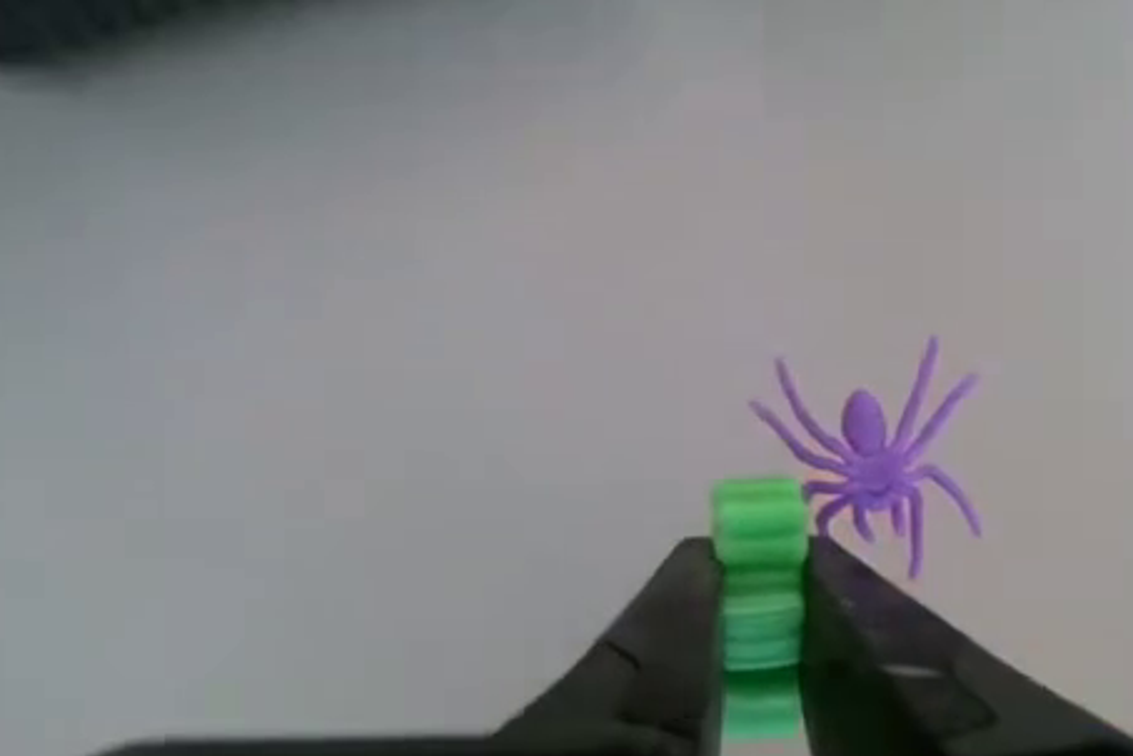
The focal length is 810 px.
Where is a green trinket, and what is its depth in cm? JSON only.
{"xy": [759, 580], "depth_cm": 10.0}
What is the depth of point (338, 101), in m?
0.194
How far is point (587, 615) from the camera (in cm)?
18.3
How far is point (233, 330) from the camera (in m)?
0.184
